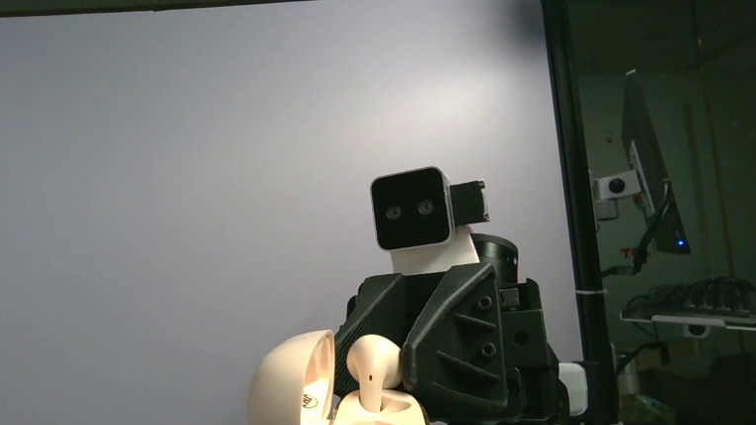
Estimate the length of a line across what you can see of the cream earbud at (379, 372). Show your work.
Real size ≈ 1.4 cm
Endpoints: (351, 375), (399, 371)
Apparent size = √((399 - 351)² + (375 - 371)²) = 48 px
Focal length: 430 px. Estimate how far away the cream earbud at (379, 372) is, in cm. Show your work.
Distance from the camera = focal length × real size / apparent size = 430 × 1.4 / 48 = 12.5 cm
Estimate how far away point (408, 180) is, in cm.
23.1
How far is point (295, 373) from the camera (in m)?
0.094
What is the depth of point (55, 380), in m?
0.625
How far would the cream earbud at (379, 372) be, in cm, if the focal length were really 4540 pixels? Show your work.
Distance from the camera = focal length × real size / apparent size = 4540 × 1.4 / 48 = 132.4 cm
